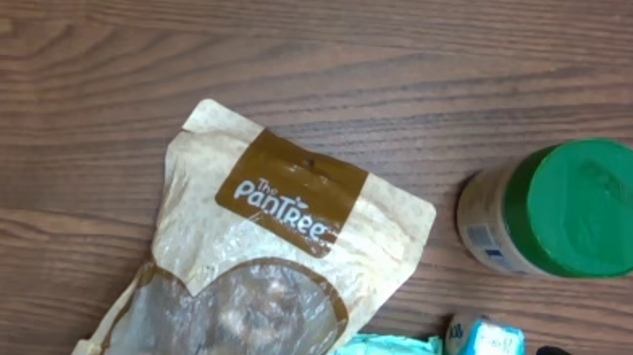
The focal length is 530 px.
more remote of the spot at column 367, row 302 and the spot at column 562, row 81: the spot at column 562, row 81
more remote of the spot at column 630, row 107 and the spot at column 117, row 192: the spot at column 630, row 107
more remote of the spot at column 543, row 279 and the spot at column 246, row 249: the spot at column 543, row 279
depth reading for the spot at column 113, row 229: 30.8 centimetres
